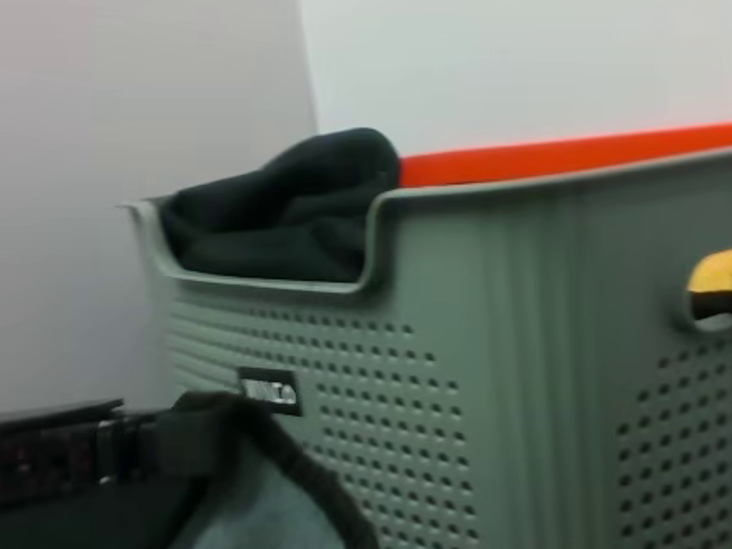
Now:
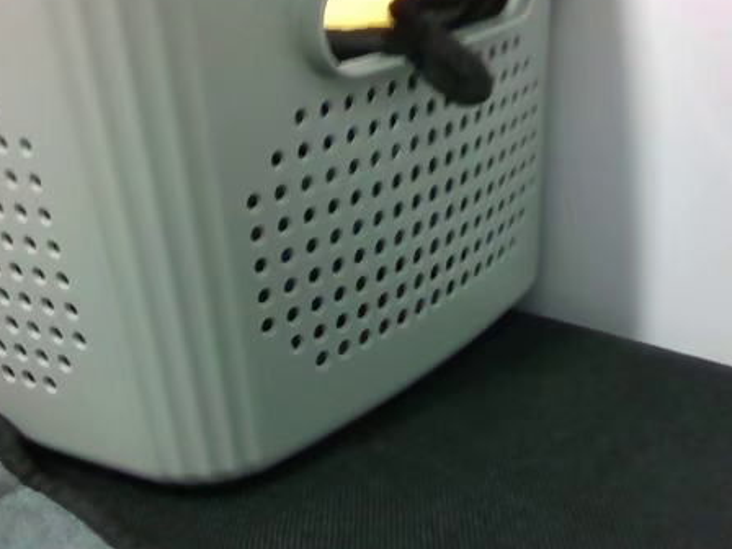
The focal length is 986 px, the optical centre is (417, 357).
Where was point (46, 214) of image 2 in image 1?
[460, 437]
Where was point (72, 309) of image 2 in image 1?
[470, 511]
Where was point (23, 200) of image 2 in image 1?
[444, 426]
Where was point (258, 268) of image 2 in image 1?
[623, 484]
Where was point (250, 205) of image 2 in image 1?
[620, 432]
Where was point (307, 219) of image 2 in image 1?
[664, 444]
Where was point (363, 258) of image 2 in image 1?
[707, 477]
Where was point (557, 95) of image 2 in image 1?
out of view
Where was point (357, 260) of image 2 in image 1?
[701, 478]
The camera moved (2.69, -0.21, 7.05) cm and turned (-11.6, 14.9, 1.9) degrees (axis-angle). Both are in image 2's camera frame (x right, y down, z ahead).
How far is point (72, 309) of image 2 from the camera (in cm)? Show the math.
Same point in image 1: (470, 511)
Lens distortion: small
With the camera's turn undone = (470, 511) rotated by (11.6, -14.9, -1.9) degrees = (212, 313)
Disparity in x = 212 - 72 = 140 px
Pixels from centre = 212 - 417 = -205 px
Depth = (focal length * move right - pixels from centre * move ahead) / disparity = (986 * 2.69 - (-205) * 7.05) / 140 = (2652.34 - (-1445.25)) / 140 = 4097.59 / 140 = 29.3 cm
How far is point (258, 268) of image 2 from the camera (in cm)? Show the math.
Same point in image 1: (623, 484)
Lens distortion: small
With the camera's turn undone = (623, 484) rotated by (11.6, -14.9, -1.9) degrees = (363, 279)
Disparity in x = 363 - 258 = 105 px
Pixels from centre = 363 - 417 = -54 px
Depth = (focal length * move right - pixels from centre * move ahead) / disparity = (986 * 2.69 - (-54) * 7.05) / 105 = (2652.34 - (-380.7)) / 105 = 3033.04 / 105 = 28.9 cm
